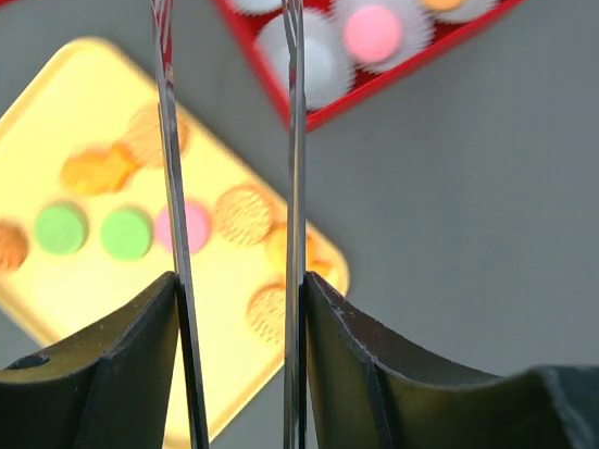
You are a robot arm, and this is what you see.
Question: When the wrist drifts right in the image from above the round orange cookie @ x=3, y=245, is it going toward or away from the orange swirl cookie @ x=140, y=139?
Answer: toward

Question: If each half of the frame held a separate inventory, which half's inventory, right or left, would be missing the round orange cookie @ x=3, y=245?
Answer: right

